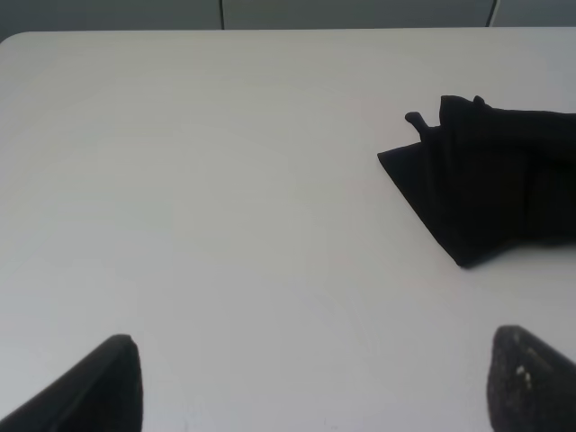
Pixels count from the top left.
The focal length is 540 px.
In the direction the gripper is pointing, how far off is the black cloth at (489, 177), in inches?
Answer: approx. 13.4 in
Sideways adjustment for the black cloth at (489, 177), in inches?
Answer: right 6.5 in
